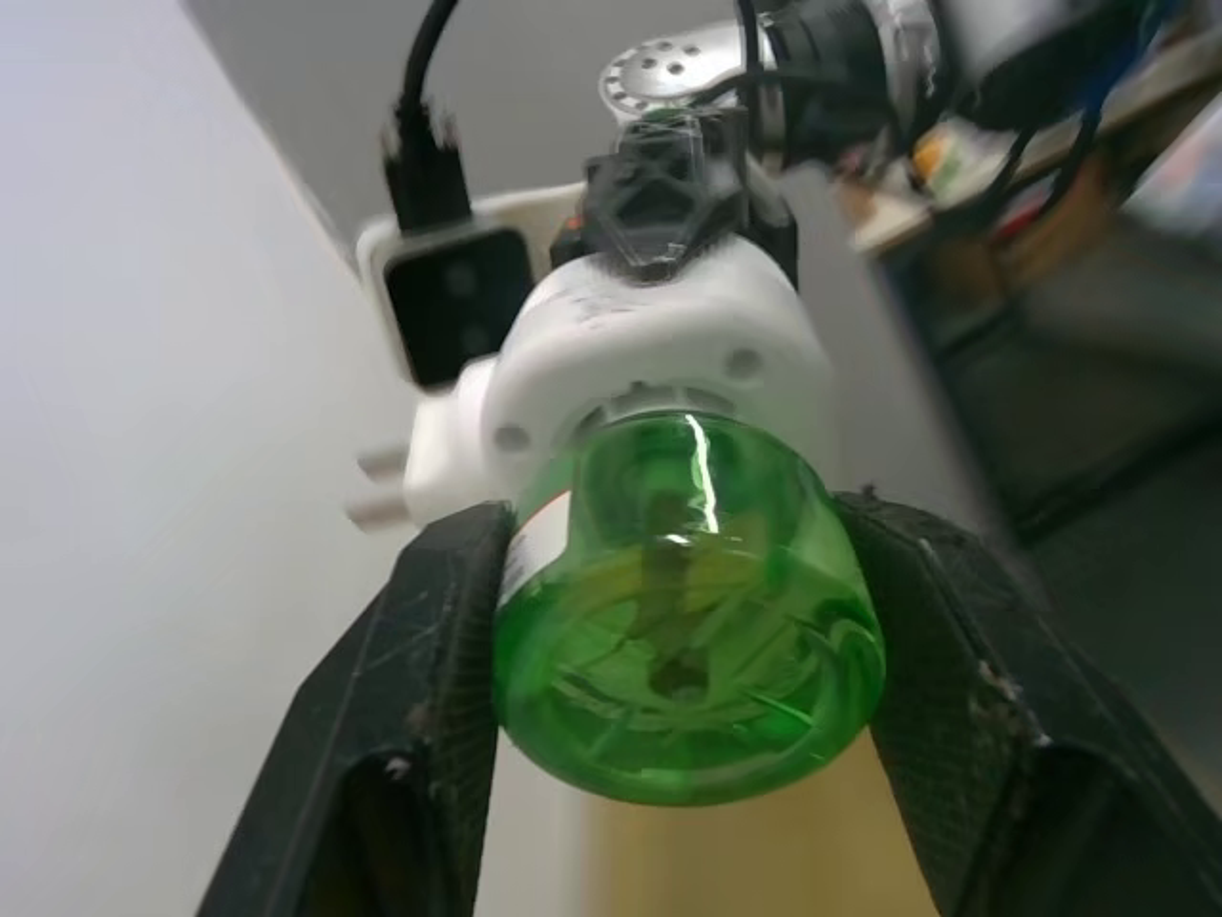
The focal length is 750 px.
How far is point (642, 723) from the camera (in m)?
0.08
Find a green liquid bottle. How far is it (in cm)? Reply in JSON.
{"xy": [690, 640], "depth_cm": 7.9}
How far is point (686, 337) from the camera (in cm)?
10.3
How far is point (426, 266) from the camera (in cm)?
20.3
